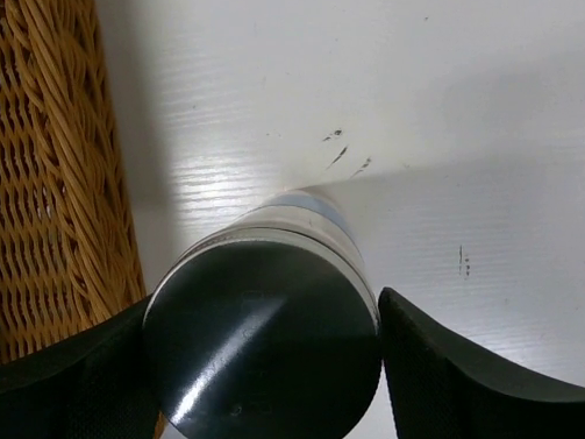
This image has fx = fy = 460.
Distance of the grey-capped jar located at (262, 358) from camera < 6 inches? Yes.
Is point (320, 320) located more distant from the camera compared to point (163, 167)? No.
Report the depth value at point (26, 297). Along the camera's viewing axis, point (26, 297) is 10.1 inches out.
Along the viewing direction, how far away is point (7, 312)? The distance from the camera to point (7, 312) is 10.2 inches.
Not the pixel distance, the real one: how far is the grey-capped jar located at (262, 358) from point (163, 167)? The grey-capped jar located at (262, 358) and point (163, 167) are 6.8 inches apart.
